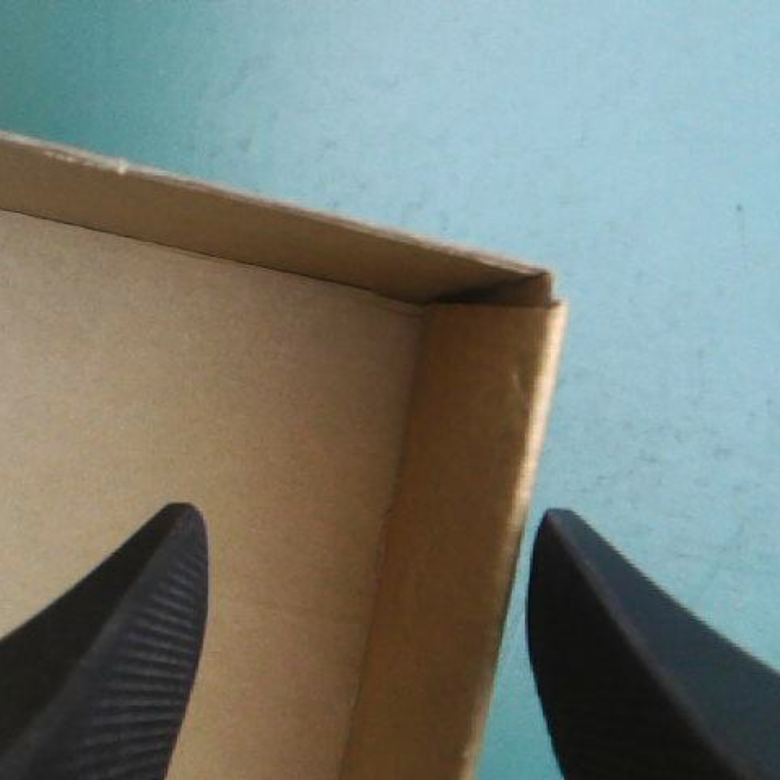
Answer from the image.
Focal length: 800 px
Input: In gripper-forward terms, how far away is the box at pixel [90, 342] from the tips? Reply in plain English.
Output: 103 mm more.
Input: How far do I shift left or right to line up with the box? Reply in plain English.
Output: That's 75 mm left.
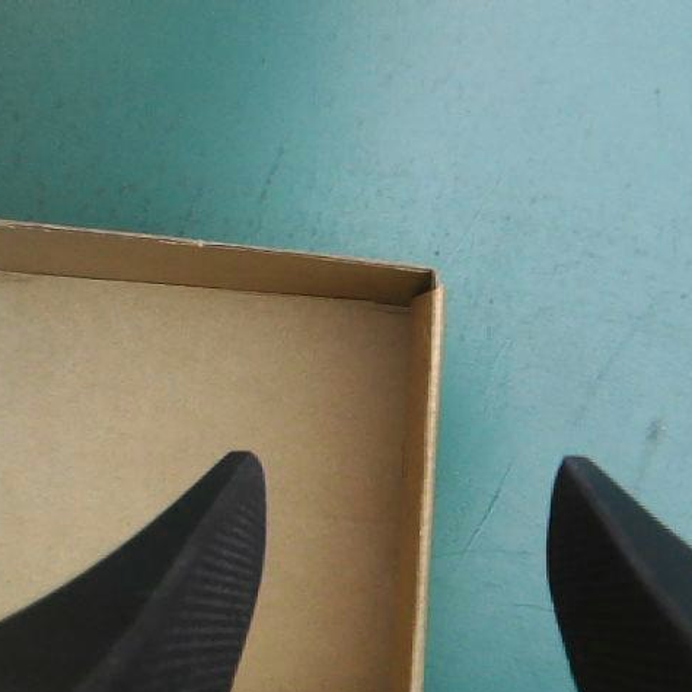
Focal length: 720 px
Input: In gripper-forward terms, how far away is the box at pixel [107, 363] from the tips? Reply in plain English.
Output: 177 mm more.
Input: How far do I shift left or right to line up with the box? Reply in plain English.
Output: That's 126 mm left.
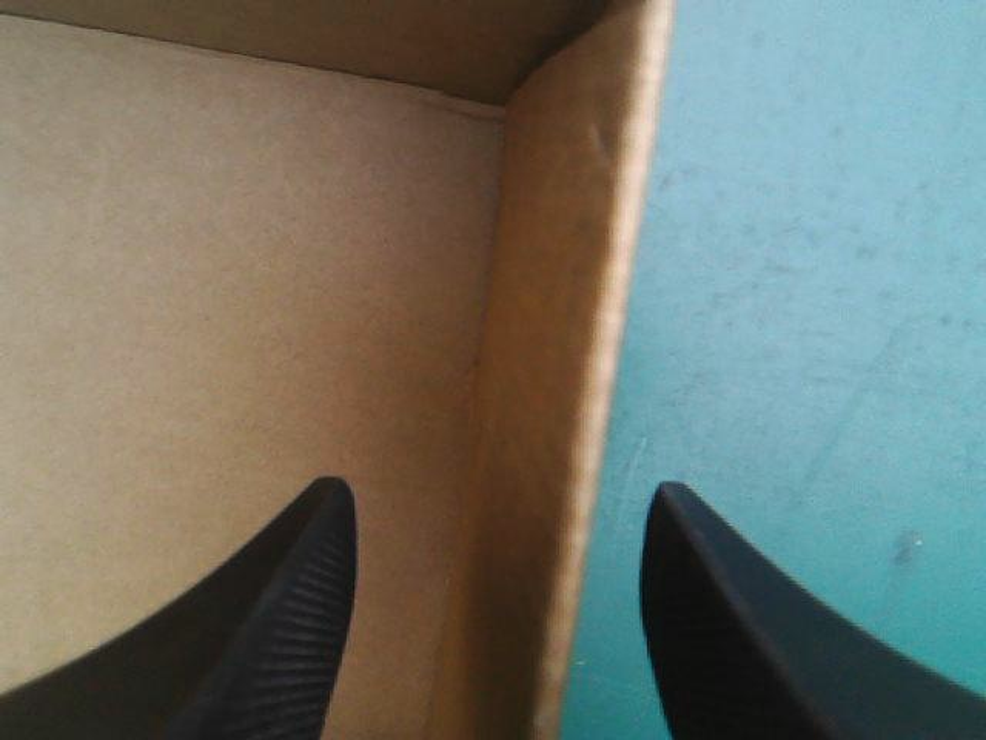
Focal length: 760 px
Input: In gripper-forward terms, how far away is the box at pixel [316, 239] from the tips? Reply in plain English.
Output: 67 mm more.
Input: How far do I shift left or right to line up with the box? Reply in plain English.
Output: That's 41 mm left.
